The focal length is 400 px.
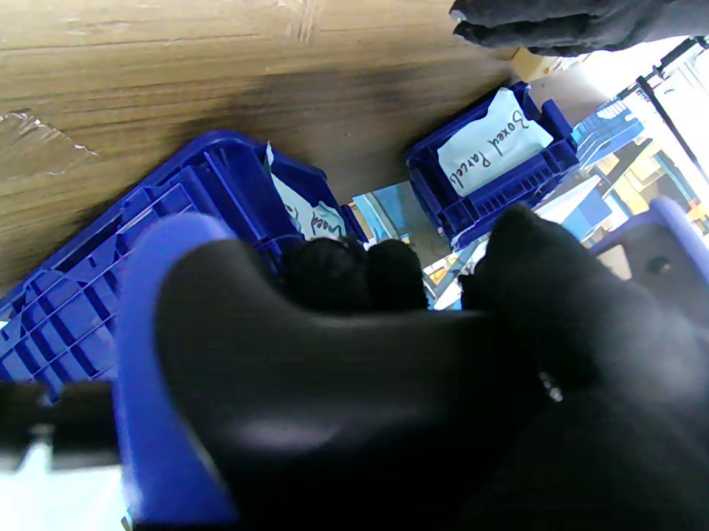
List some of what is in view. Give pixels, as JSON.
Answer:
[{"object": "scanner", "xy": [315, 398]}]

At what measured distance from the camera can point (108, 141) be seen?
0.283 metres

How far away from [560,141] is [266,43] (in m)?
0.396

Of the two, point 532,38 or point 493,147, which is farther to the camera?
point 493,147

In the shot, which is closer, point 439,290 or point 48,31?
point 48,31

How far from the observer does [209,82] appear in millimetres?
279

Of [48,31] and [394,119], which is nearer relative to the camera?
[48,31]

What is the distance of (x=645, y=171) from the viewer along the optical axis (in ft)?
3.366

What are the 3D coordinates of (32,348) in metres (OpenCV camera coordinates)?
(-0.249, 0.064, 0.329)

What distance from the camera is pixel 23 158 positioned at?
262 mm

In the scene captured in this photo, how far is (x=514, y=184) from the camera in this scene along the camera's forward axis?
50.6 cm

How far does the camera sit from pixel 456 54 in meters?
0.415

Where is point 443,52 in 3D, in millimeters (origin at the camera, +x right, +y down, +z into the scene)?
(91, -217, 402)

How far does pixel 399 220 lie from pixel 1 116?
0.597m

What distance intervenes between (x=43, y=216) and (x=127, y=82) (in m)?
0.141

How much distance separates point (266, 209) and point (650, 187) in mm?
1119

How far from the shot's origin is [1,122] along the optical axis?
0.233 meters

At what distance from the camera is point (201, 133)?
0.321 metres
